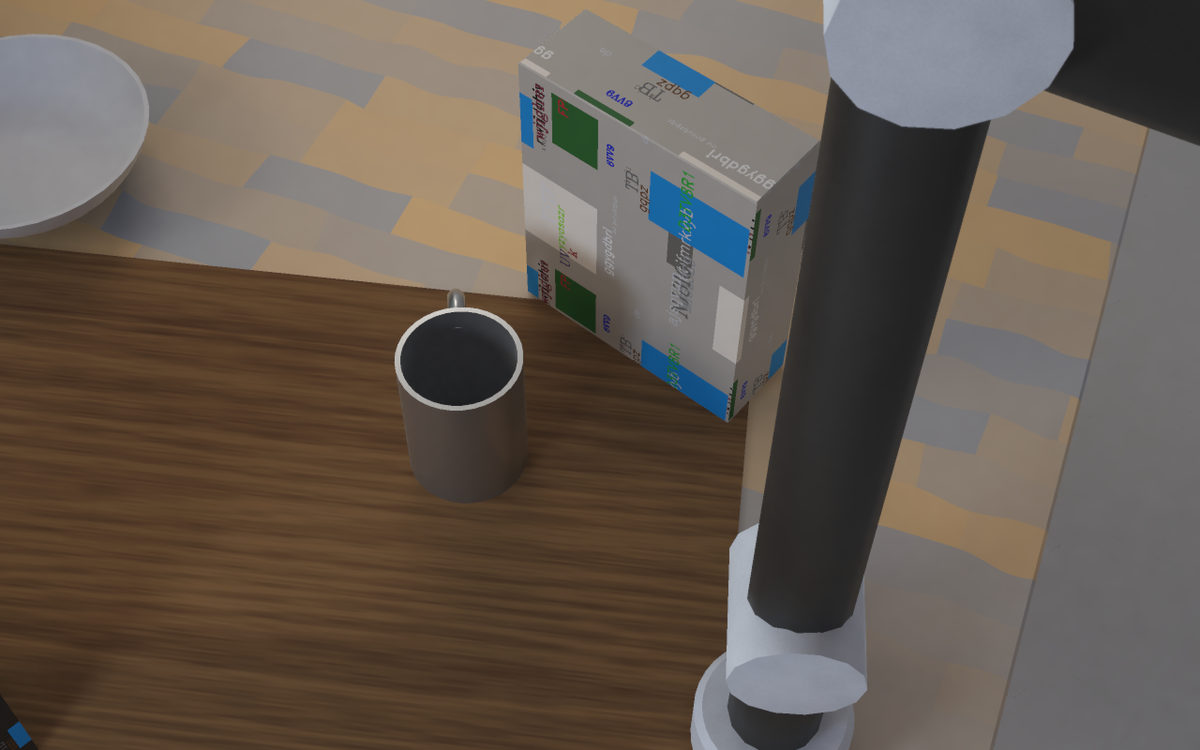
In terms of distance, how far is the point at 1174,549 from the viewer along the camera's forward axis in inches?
64.83

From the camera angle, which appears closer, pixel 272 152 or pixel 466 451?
pixel 466 451

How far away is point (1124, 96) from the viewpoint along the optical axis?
0.422 meters

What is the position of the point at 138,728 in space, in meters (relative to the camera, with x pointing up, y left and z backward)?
(-0.182, 0.238, -0.823)

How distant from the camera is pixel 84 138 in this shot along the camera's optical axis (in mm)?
1062

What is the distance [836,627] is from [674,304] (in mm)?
264

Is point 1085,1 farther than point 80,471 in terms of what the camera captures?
No

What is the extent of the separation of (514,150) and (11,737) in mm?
490

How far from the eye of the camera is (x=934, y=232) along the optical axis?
473 millimetres

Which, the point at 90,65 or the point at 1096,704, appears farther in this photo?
the point at 1096,704

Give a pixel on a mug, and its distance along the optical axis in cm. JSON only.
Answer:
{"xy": [460, 375], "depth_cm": 91.6}

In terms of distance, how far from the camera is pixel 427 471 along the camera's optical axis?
0.889 meters

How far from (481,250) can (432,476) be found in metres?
0.185

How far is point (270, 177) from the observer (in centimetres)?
105.1

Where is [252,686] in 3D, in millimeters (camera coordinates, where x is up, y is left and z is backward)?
(-163, 182, -838)

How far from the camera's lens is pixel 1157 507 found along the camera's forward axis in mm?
1676

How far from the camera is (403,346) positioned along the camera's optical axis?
855 mm

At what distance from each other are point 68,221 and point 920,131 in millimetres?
692
